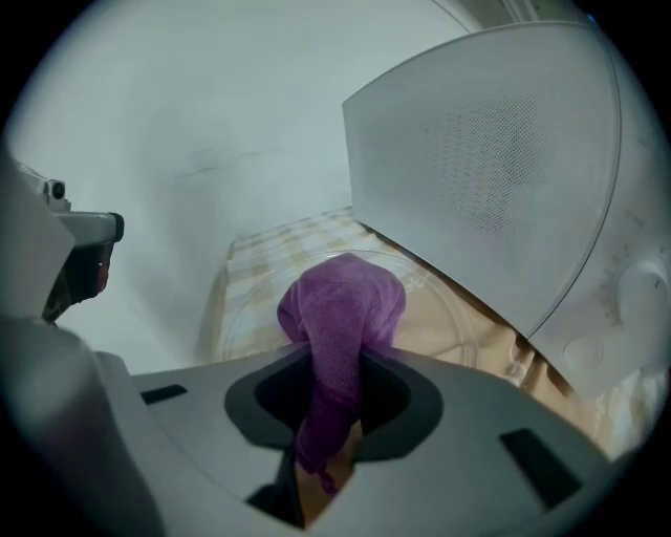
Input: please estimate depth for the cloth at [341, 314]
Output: Approx. 4.0 in.
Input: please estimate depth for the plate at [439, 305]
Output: Approx. 5.9 in.
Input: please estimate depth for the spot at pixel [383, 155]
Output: Approx. 7.6 in.
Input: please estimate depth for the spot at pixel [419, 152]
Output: Approx. 5.5 in.
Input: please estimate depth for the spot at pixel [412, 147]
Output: Approx. 5.7 in.
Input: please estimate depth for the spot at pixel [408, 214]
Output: Approx. 7.7 in.
